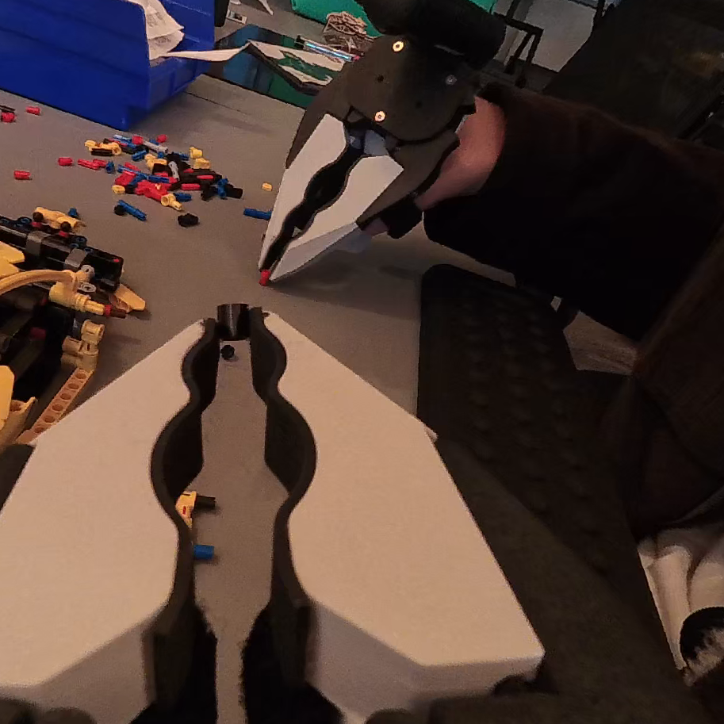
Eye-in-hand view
Judge whether the spot at (213, 442) lies more than 12 cm away from the camera.
Answer: Yes
Judge whether the spot at (534, 242) lies more than 23 cm away from the camera.
Answer: Yes
Judge whether the spot at (17, 320) lies more than 10 cm away from the camera.
Answer: Yes
Judge whether the spot at (231, 180) lies more than 30 cm away from the camera.
Answer: Yes
Judge whether the spot at (170, 495) lies more than 10 cm away from the camera.
Answer: No
